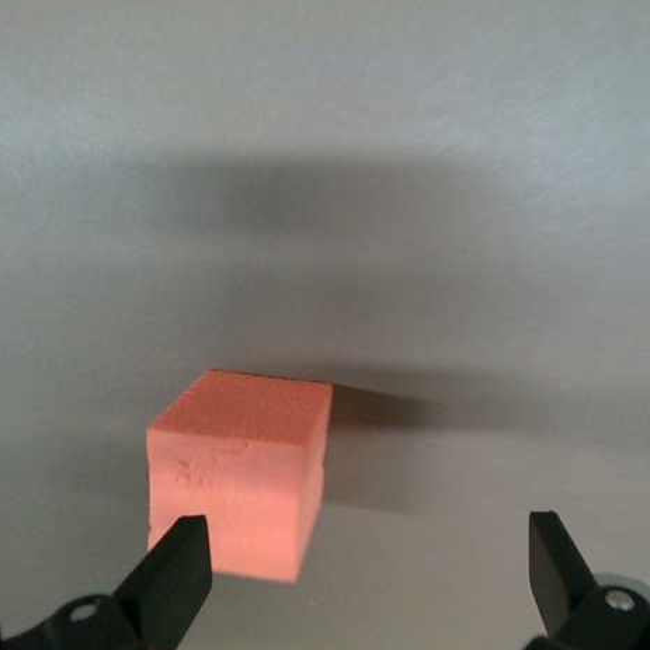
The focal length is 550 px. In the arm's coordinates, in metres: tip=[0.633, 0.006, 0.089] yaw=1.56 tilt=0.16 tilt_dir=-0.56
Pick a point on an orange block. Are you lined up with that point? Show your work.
Orange block: pixel (236, 451)
Where the gripper would land: (399, 396)
Offset right in the picture: about -0.057 m
Offset up in the picture: about 0.001 m
Picture right, in the arm's axes = (cos(yaw), sin(yaw)) = (cos(1.56), sin(1.56)) = (0.011, 1.000)
Picture up, in the arm's axes = (-sin(yaw), cos(yaw)) = (-1.000, 0.011)
Move = offset right * picture right + offset up * picture up = -0.057 * (0.011, 1.000) + 0.001 * (-1.000, 0.011) = (-0.002, -0.057) m
Target = tip + move = (0.633, 0.006) + (-0.002, -0.057) = (0.631, -0.051) m
Distance to move = sqrt((-0.002)^2 + (-0.057)^2) = 0.057 m
Lined up (within 0.02 m)? 0.057 >= 0.02, so no
